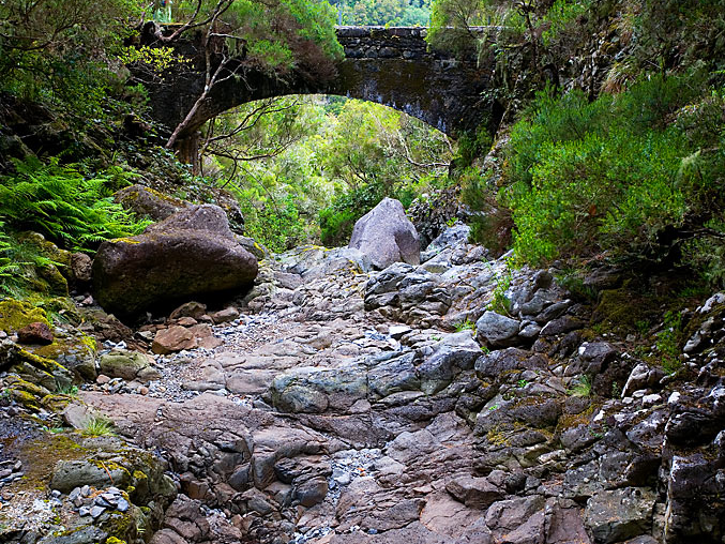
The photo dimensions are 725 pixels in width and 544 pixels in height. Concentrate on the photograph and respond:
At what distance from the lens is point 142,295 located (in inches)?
269

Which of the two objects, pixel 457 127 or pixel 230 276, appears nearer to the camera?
pixel 230 276

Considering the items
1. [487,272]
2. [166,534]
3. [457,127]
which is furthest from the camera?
[457,127]

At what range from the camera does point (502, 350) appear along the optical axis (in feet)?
15.9

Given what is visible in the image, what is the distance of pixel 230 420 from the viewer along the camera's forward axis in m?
4.47

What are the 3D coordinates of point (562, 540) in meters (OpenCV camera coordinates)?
(1.01, 1.36, 2.97)

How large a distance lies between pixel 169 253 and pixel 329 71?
24.5 ft

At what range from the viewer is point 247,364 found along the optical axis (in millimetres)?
5818

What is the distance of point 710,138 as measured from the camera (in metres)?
3.50

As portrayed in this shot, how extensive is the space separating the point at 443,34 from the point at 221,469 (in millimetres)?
10643

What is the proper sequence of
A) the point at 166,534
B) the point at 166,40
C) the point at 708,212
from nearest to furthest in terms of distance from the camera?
the point at 166,534 → the point at 708,212 → the point at 166,40

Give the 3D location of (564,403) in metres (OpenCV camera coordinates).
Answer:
(1.34, 0.88, 3.92)

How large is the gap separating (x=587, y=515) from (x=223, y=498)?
85.6 inches

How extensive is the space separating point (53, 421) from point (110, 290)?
3188 millimetres

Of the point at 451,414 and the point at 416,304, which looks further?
the point at 416,304

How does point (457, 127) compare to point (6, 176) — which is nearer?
point (6, 176)

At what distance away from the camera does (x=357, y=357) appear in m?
5.80

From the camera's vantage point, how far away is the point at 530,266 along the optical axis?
5.43 metres

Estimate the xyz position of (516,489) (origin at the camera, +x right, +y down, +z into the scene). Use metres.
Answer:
(0.91, 1.29, 3.45)

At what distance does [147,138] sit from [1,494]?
1024 cm

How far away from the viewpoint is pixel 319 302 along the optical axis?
27.4ft

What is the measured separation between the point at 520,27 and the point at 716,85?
6.13 m

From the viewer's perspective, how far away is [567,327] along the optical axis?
182 inches
